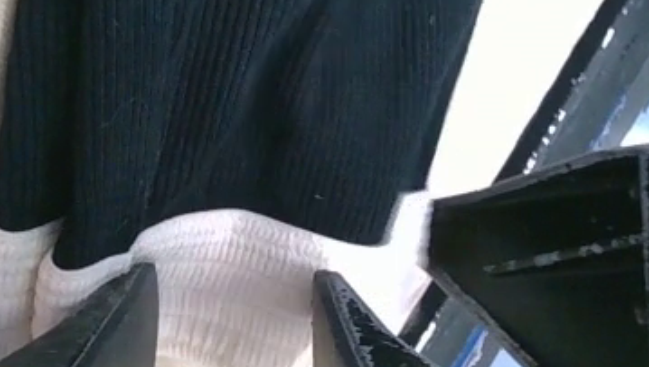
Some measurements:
> What distance separates the spot at pixel <315, 181> from the camera? A rough figure will do. Spell it out.
sixteen centimetres
> Please tell me the depth of the spot at pixel <252, 230> as seen from the camera. A rough figure will do. Spell it out.
sixteen centimetres
> Camera distance of the spot at pixel <197, 84>? A rough figure will do. Spell it out.
thirteen centimetres
> Of the two, the spot at pixel <131, 84> and the spot at pixel <508, 338>, which is closest to the camera?
the spot at pixel <131, 84>
> What's the distance to the spot at pixel <333, 100> from the camera position? A rough figure will do. Spell it out.
sixteen centimetres
> In this picture, how far from the camera is the spot at pixel <499, 170>? A rough figure will do. Spell it out.
thirty-three centimetres
> Estimate the real-world distance between the spot at pixel <499, 170> and the spot at pixel <333, 100>. A rough figure will do. Spell it out.
eighteen centimetres
